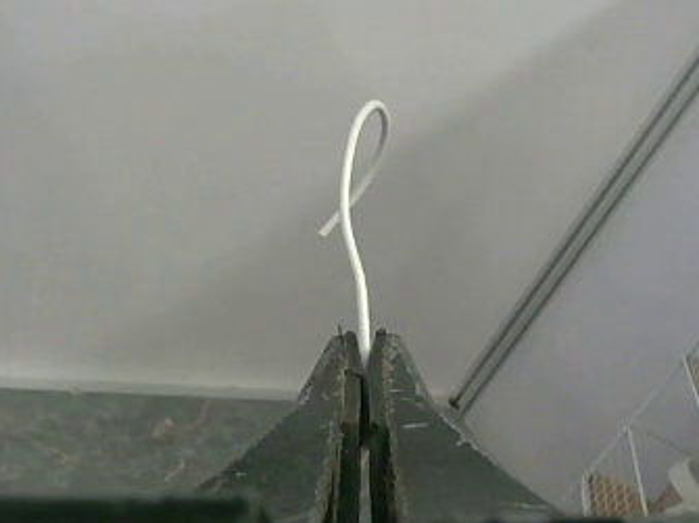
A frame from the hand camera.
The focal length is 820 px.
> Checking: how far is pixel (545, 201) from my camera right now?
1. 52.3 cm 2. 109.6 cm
2.
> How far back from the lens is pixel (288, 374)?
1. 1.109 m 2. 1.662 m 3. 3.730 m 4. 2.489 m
1.
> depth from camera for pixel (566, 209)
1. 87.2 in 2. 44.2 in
2.
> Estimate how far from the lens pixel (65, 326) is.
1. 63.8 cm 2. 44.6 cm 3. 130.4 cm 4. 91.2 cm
4.
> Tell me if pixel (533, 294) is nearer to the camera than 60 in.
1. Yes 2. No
1.
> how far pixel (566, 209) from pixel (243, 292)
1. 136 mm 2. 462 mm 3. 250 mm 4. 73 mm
2.
